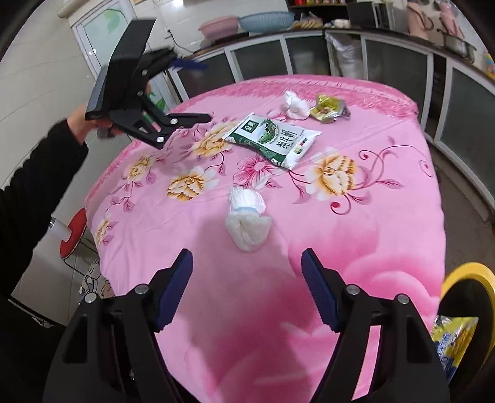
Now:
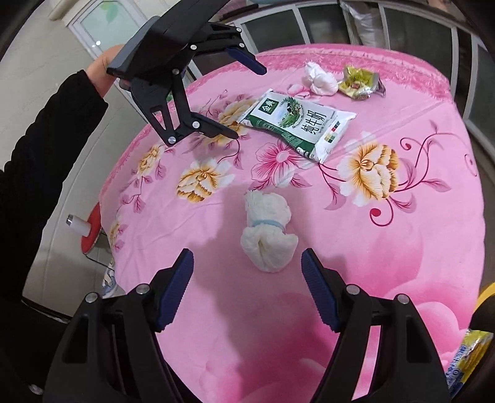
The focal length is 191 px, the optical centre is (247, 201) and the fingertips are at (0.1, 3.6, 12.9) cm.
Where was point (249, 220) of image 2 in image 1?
[233, 207]
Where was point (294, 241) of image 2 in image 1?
[268, 221]
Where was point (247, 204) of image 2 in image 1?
[230, 197]
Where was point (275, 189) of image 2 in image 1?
[252, 190]
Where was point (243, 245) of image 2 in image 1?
[226, 224]
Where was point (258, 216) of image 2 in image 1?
[239, 204]
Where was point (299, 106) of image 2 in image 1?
[275, 126]
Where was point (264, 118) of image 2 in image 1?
[245, 135]
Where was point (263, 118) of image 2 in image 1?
[244, 136]
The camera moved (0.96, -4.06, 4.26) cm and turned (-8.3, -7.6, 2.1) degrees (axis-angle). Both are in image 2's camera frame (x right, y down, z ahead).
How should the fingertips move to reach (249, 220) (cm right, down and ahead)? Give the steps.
Same point in image 1: (233, 207)
Lens distortion: small
With the camera's turn undone = (233, 207) rotated by (8.3, 7.6, -2.1) degrees = (258, 179)
Disparity in y = 179 - 220 = -41 px
Pixels from centre = 179 - 201 = -22 px
Depth = (focal length * move down - pixels from centre * move ahead) / disparity = (191 * (-4.06) - (-22) * 4.26) / (-41) = (-775.46 - (-93.72)) / (-41) = -681.74 / (-41) = 16.6 cm
Right of the camera = (x - centre x) * depth / focal length = (249 - 247) * 16.6 / 191 = 0.2 cm
Down from the camera = (y - centre y) * depth / focal length = (220 - 201) * 16.6 / 191 = 1.7 cm
From the fingertips = (right, down, depth) - fingertips = (0.2, 1.7, 16.6) - (0.1, 3.6, 12.9) = (0.1, -1.9, 3.7) cm
Is that point where the fingertips would close? no
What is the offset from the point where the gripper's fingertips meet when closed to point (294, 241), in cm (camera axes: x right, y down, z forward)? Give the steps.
Same point in image 1: (268, 221)
Lens distortion: small
With the camera's turn undone = (268, 221) rotated by (8.3, 7.6, -2.1) degrees = (294, 192)
Disparity in y = 192 - 241 = -49 px
Pixels from centre = 192 - 201 = -9 px
Depth = (focal length * move down - pixels from centre * move ahead) / disparity = (191 * (-4.06) - (-9) * 4.26) / (-49) = (-775.46 - (-38.34)) / (-49) = -737.12 / (-49) = 15.0 cm
Right of the camera ≈ 3.8 cm
Down from the camera ≈ 3.3 cm
From the fingertips = (right, down, depth) - fingertips = (3.8, 3.3, 15.0) - (0.1, 3.6, 12.9) = (3.7, -0.3, 2.1) cm
Is that point where the fingertips would close? no
